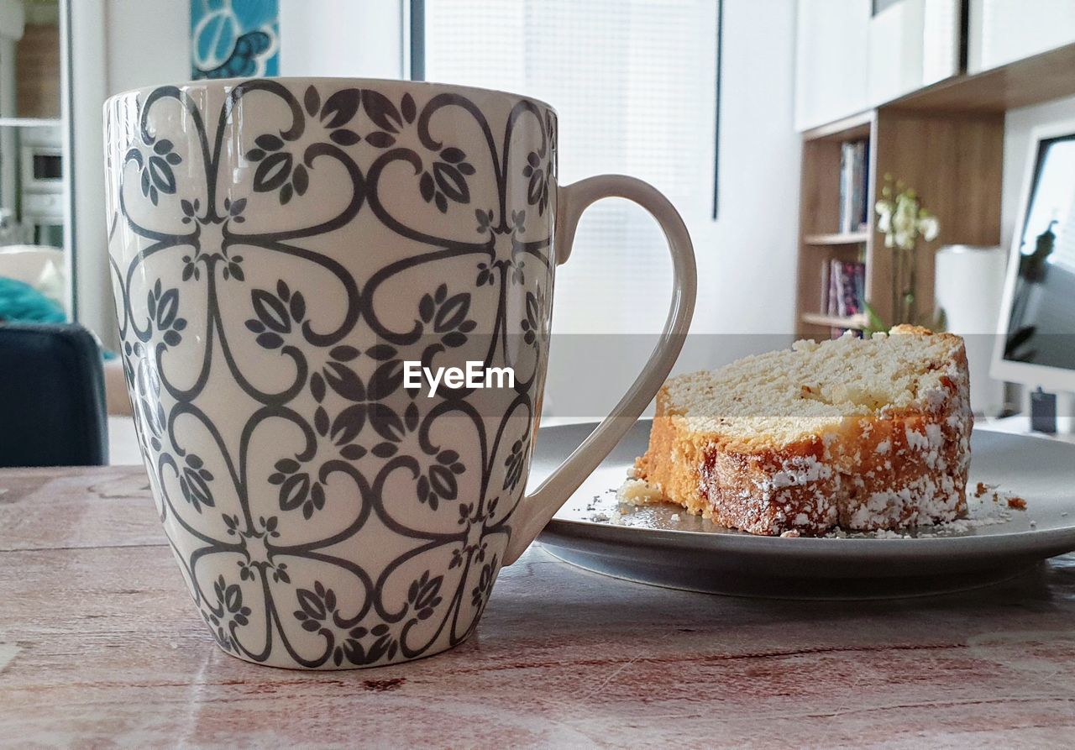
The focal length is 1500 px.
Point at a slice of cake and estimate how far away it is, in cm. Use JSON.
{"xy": [818, 435], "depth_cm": 37.6}
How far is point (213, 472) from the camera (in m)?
0.28
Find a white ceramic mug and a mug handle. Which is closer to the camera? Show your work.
White ceramic mug: at (329, 341), depth ≈ 27.6 cm
Mug handle: at (652, 368), depth ≈ 32.4 cm
Compare the depths: 27.6 < 32.4
Closer to the camera: white ceramic mug
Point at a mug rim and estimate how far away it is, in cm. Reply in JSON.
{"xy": [327, 79], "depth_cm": 27.2}
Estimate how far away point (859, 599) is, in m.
0.33
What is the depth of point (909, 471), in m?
0.38
